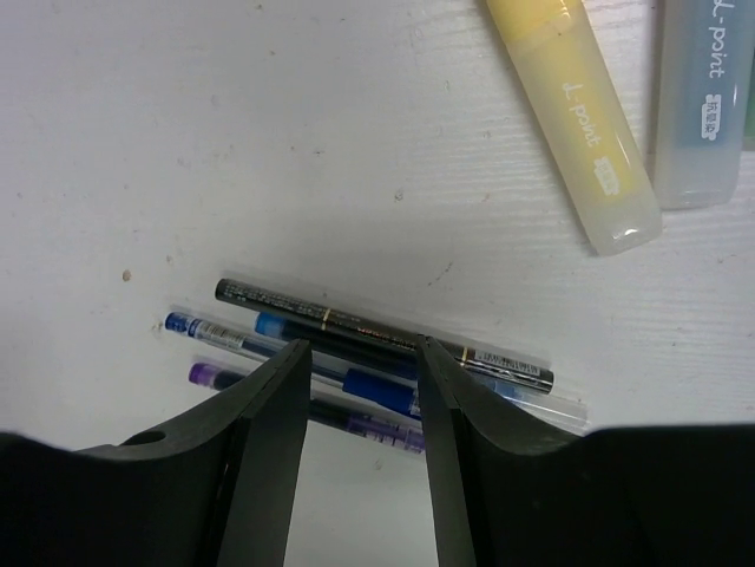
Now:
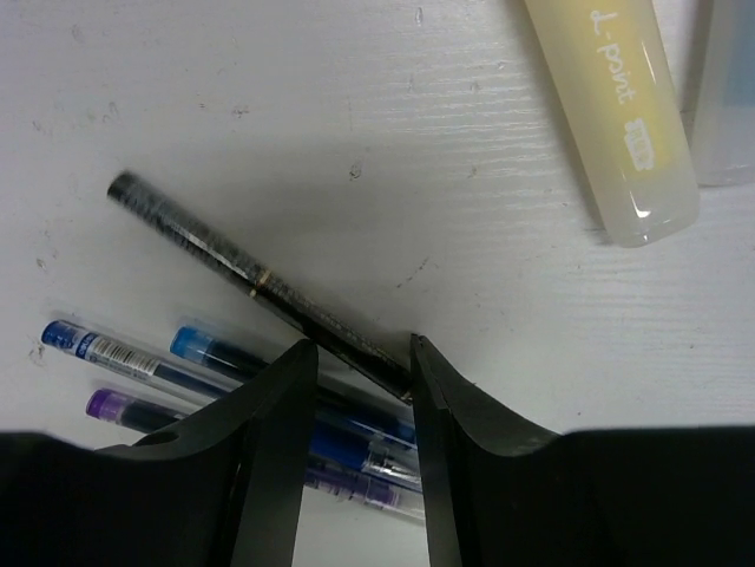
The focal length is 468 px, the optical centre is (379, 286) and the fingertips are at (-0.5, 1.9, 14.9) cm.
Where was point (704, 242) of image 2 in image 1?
[676, 256]
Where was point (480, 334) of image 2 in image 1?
[494, 326]
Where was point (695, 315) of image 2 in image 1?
[674, 317]
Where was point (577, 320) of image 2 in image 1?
[573, 317]
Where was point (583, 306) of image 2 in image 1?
[578, 305]
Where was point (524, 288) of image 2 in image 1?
[529, 289]
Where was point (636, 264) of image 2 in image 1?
[619, 271]
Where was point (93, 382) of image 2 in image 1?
[194, 356]
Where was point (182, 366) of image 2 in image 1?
[263, 339]
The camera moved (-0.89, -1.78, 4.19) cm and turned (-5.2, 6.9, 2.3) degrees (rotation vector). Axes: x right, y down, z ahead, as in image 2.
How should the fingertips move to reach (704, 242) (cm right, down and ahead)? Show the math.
Same point in image 1: (676, 256)
Lens distortion: small
With the camera's turn undone = (676, 256) rotated by (5.2, -6.9, -2.3) degrees = (603, 206)
Disparity in x = 603 − 704 = -101 px
Pixels from centre = 603 − 379 = 224 px
Depth = (focal length × move right − pixels from centre × move ahead) / disparity = (468 × (-0.89) − 224 × 4.19) / (-101) = (-416.52 − 938.56) / (-101) = -1355.08 / (-101) = 13.4 cm
Right of the camera = (x − centre x) × depth / focal length = (704 − 379) × 13.4 / 468 = 9.3 cm
Down from the camera = (y − centre y) × depth / focal length = (242 − 286) × 13.4 / 468 = -1.3 cm
From the fingertips = (right, down, depth) − fingertips = (9.3, -1.3, 13.4) − (-0.5, 1.9, 14.9) = (9.8, -3.2, -1.5) cm
Would closing now pinch that exact spot? no
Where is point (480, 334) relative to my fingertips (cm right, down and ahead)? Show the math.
Same point in image 1: (494, 326)
Lens distortion: small
With the camera's turn undone = (494, 326) rotated by (5.2, -6.9, -2.3) degrees = (436, 280)
Disparity in y = 280 − 334 = -54 px
Pixels from centre = 280 − 286 = -6 px
Depth = (focal length × move down − pixels from centre × move ahead) / disparity = (468 × (-1.78) − (-6) × 4.19) / (-54) = (-833.04 − (-25.14)) / (-54) = -807.9 / (-54) = 15.0 cm
Right of the camera = (x − centre x) × depth / focal length = (480 − 379) × 15.0 / 468 = 3.2 cm
Down from the camera = (y − centre y) × depth / focal length = (334 − 286) × 15.0 / 468 = 1.5 cm
From the fingertips = (right, down, depth) − fingertips = (3.2, 1.5, 15.0) − (-0.5, 1.9, 14.9) = (3.7, -0.4, 0.1) cm
Would closing now pinch that exact spot? maybe
